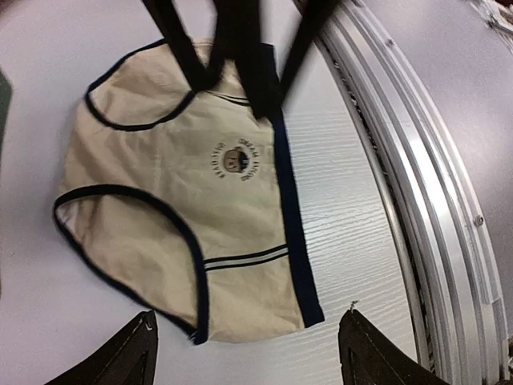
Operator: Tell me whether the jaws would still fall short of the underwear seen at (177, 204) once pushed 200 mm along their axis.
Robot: nope
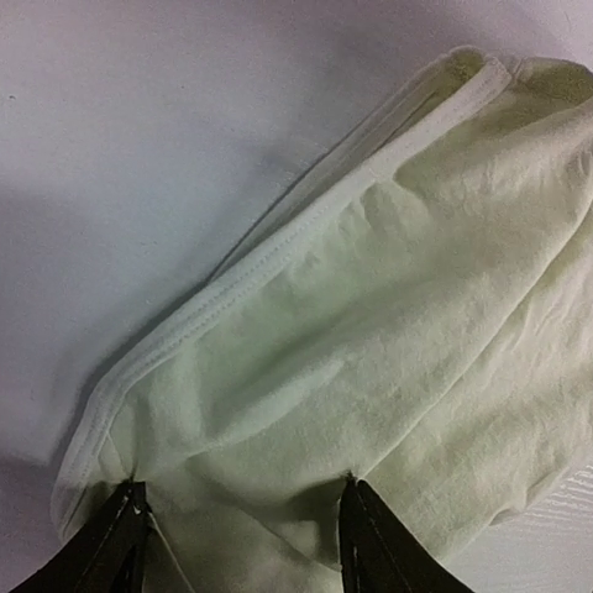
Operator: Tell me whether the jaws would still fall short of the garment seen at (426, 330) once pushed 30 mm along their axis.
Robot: nope
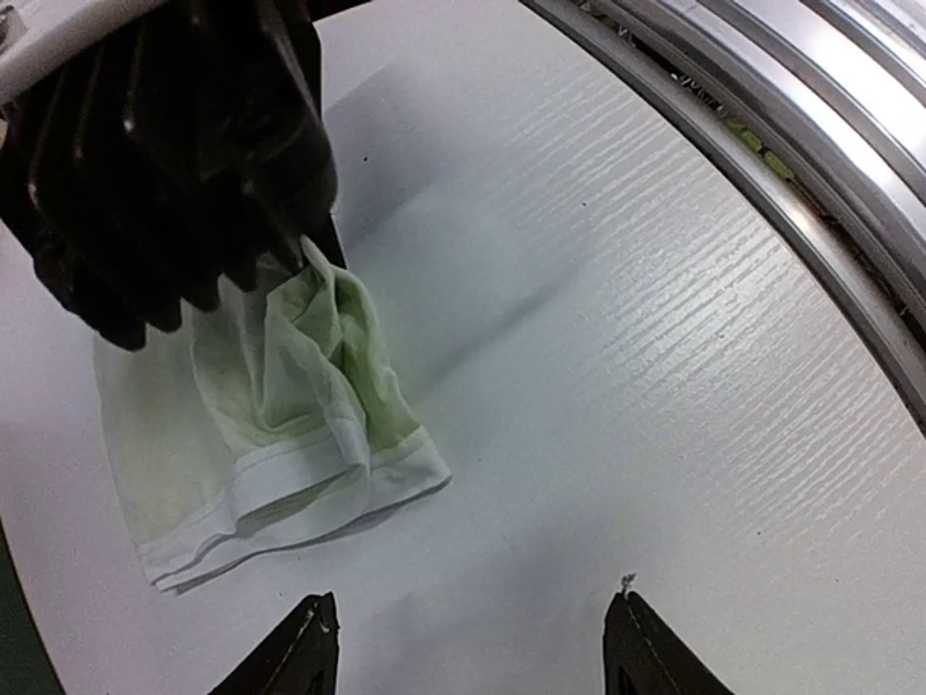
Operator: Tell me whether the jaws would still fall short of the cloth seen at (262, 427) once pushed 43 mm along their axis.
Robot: yep
